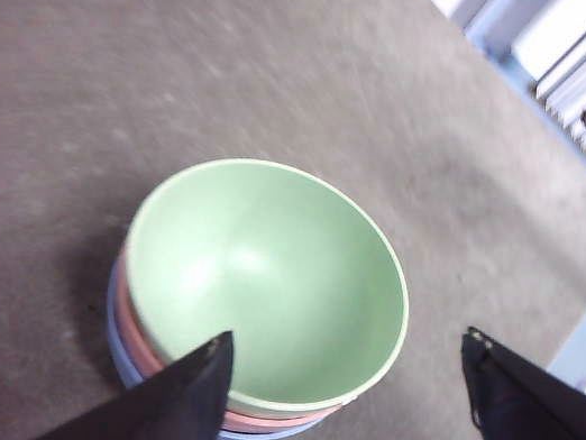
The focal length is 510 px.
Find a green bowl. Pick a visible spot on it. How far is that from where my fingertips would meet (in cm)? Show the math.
Where the fingertips would meet: pixel (349, 346), depth ≈ 13.3 cm
Green bowl: pixel (264, 282), depth ≈ 36.0 cm
Ahead = object depth - fingertip depth = 36.0 - 13.3 = 22.7 cm
Right of the fingertips ≈ -6.0 cm
Down from the fingertips ≈ 0.1 cm
Distance = sqrt(ahead^2 + right^2 + down^2) = sqrt(22.7^2 + (-6.0)^2 + 0.1^2) = 23.5 cm
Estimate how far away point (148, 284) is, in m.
0.271
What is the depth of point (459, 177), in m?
0.661
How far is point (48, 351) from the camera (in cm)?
29.6
